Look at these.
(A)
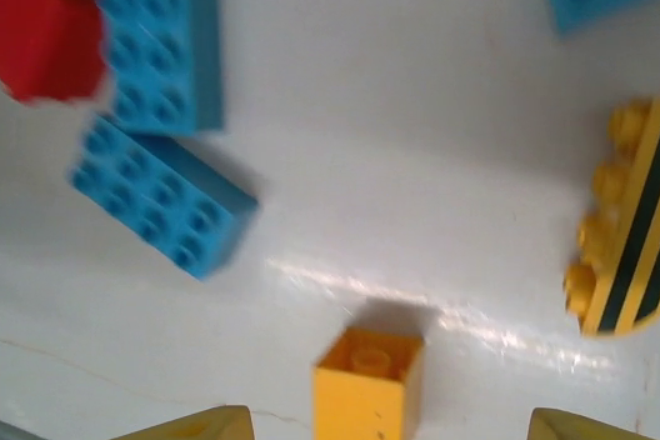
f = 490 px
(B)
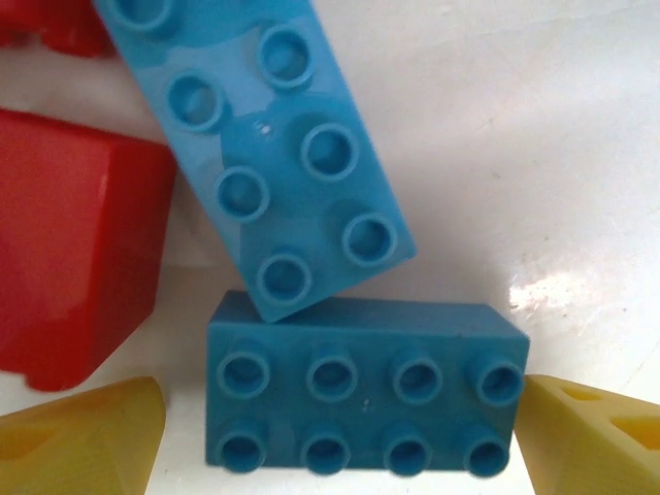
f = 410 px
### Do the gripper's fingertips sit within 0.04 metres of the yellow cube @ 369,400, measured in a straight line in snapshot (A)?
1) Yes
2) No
2

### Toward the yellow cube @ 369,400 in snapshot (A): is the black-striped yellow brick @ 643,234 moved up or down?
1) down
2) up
1

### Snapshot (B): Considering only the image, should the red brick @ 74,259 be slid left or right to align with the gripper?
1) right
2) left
1

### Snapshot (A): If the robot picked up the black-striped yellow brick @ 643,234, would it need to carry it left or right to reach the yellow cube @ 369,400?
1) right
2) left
2

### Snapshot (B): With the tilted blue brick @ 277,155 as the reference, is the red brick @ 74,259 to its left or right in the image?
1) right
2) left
2

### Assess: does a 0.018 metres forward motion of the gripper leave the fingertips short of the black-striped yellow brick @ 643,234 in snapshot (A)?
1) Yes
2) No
1

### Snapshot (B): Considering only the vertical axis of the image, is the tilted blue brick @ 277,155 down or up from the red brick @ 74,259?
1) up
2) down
1

